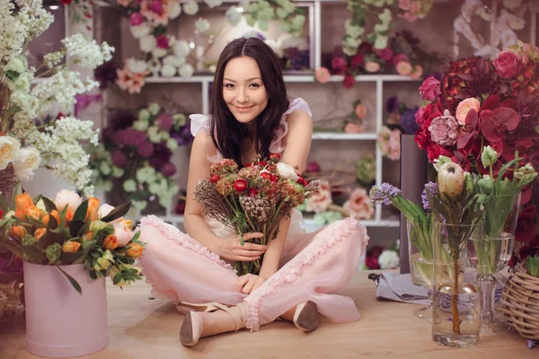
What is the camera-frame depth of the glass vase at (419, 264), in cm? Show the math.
Opposite edges: (419, 223), (424, 319)
Physical span across the line of sight ≈ 28.7 cm
Apparent span = √((424 - 419)² + (319 - 223)²) = 96 px
Focal length ≈ 670 px
Distance = focal length · physical span / apparent span = 670 · 28.7 / 96 = 200.3 cm
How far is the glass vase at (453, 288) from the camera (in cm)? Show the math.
Opposite edges: (456, 224), (456, 347)
Physical span across the line of sight ≈ 33.7 cm
Apparent span = 347 - 224 = 123 px
Distance = focal length · physical span / apparent span = 670 · 33.7 / 123 = 183.6 cm
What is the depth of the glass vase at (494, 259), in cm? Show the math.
Opposite edges: (497, 195), (483, 330)
Physical span across the line of sight ≈ 38.6 cm
Apparent span = √((497 - 483)² + (330 - 195)²) = 136 px
Distance = focal length · physical span / apparent span = 670 · 38.6 / 136 = 190.2 cm
